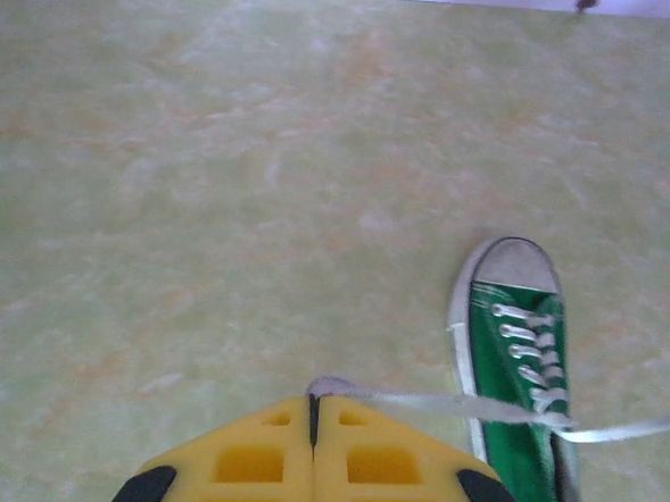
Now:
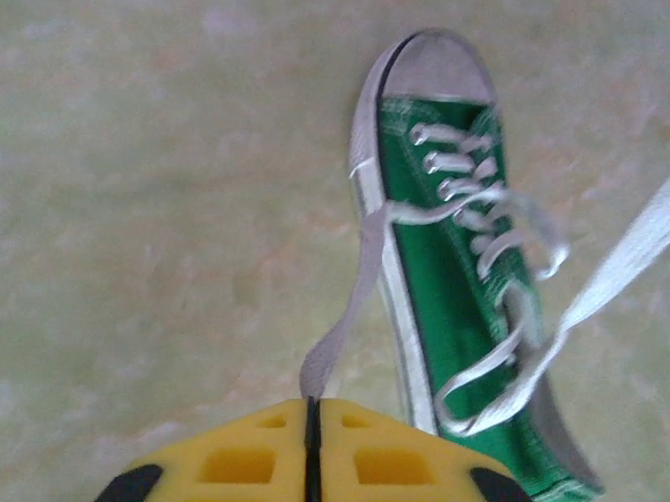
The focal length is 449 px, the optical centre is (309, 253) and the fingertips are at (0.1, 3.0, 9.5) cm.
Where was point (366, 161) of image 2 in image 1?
[459, 323]
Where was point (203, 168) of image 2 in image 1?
[350, 315]
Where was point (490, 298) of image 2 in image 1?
[541, 434]
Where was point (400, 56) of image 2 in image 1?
[489, 254]
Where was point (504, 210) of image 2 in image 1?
[556, 373]
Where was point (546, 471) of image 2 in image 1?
out of view
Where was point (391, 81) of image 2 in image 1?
[482, 270]
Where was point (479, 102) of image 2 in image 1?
[546, 290]
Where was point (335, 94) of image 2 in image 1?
[441, 271]
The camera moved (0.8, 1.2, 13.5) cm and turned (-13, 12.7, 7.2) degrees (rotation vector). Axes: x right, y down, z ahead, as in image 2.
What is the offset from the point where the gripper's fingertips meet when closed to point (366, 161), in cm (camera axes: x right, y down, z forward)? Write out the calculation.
In image 1: (459, 323)
Lens distortion: small
With the camera's turn undone = (459, 323) rotated by (13, -12.7, -7.2) degrees = (355, 207)
Parallax in y = 207 - 161 = 46 px
Pixels from centre = 207 - 253 = -46 px
Depth = (focal length × move down - pixels from centre × move ahead) / parallax = (449 × 1.2 - (-46) × 13.5) / 46 = (538.8 - (-621)) / 46 = 1159.8 / 46 = 25.2 cm
Right of the camera = (x - centre x) × depth / focal length = (366 - 309) × 25.2 / 449 = 3.2 cm
Down from the camera = (y - centre y) × depth / focal length = (161 - 253) × 25.2 / 449 = -5.2 cm
Offset = (right, down, depth) - fingertips = (3.2, -5.2, 25.2) - (0.1, 3.0, 9.5) = (3.1, -8.2, 15.7) cm
Between the fingers? no
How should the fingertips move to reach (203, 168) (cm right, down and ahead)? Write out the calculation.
In image 1: (350, 315)
Lens distortion: small
With the camera's turn undone = (350, 315) rotated by (13, -12.7, -7.2) degrees = (251, 213)
Parallax in x = 251 - 203 = 48 px
Pixels from centre = 251 - 309 = -58 px
Depth = (focal length × move right - pixels from centre × move ahead) / parallax = (449 × 0.8 - (-58) × 13.5) / 48 = (359.2 - (-783)) / 48 = 1142.2 / 48 = 23.8 cm
Right of the camera = (x - centre x) × depth / focal length = (203 - 309) × 23.8 / 449 = -5.6 cm
Down from the camera = (y - centre y) × depth / focal length = (168 - 253) × 23.8 / 449 = -4.5 cm
Offset = (right, down, depth) - fingertips = (-5.6, -4.5, 23.8) - (0.1, 3.0, 9.5) = (-5.7, -7.5, 14.3) cm
Between the fingers? no
